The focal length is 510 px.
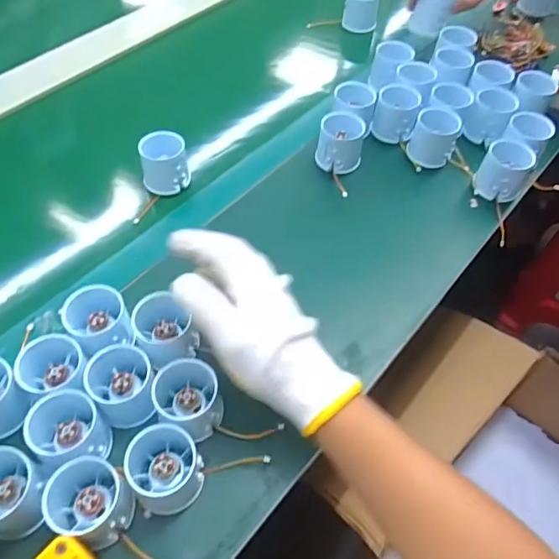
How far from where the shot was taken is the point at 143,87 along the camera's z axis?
1.397 meters

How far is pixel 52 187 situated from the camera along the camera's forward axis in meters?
1.381

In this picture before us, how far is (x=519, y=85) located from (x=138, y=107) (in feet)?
3.462

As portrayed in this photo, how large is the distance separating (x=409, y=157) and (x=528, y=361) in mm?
392

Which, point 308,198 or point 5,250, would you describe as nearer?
point 308,198

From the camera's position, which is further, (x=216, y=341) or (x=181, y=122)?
(x=181, y=122)

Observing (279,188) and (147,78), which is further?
(147,78)

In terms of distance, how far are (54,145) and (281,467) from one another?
1180mm

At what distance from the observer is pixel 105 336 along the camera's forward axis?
44.4cm

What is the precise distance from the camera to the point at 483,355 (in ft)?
2.706

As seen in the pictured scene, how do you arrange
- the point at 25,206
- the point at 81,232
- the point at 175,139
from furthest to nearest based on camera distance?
the point at 81,232 → the point at 25,206 → the point at 175,139

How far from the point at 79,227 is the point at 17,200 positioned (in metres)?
0.201

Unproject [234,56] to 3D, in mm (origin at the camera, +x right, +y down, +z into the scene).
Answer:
(-128, -634, 1457)

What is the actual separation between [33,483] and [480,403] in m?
0.613

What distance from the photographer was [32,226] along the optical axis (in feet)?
4.557

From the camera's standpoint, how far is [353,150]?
619mm

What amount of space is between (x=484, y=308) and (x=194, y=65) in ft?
3.505

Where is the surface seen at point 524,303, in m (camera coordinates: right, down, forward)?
(0.648, 0.063, 1.356)

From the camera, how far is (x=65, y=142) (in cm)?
133.5

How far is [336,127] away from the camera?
60.9 centimetres

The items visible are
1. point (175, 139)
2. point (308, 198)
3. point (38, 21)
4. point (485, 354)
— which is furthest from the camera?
point (38, 21)

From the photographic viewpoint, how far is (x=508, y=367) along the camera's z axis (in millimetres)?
797

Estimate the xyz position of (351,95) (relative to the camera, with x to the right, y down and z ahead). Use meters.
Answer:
(0.091, -0.235, 0.653)
